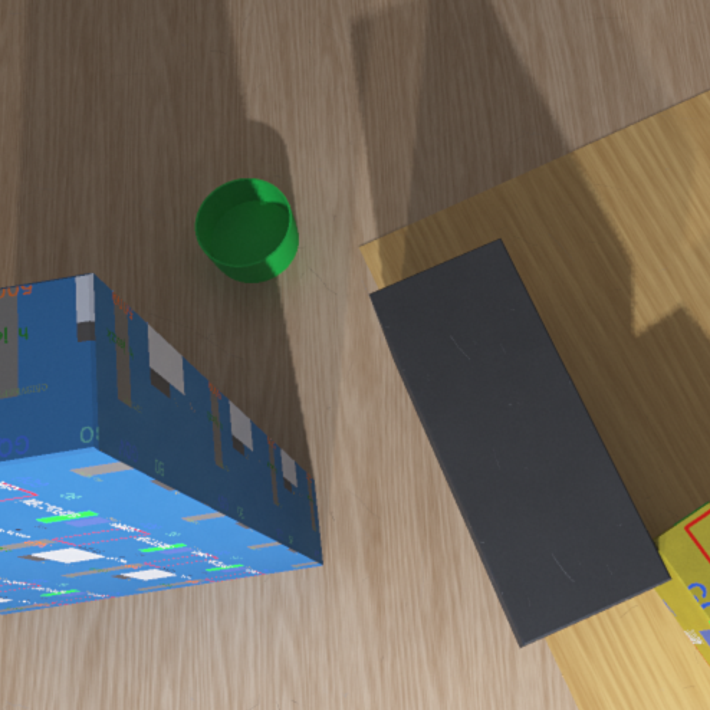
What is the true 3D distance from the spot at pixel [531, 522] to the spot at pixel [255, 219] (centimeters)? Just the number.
24.2

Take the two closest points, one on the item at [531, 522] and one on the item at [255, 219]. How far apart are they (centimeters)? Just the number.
7.8

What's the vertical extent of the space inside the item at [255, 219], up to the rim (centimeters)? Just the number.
2.0

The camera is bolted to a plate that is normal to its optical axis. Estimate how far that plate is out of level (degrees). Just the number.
21

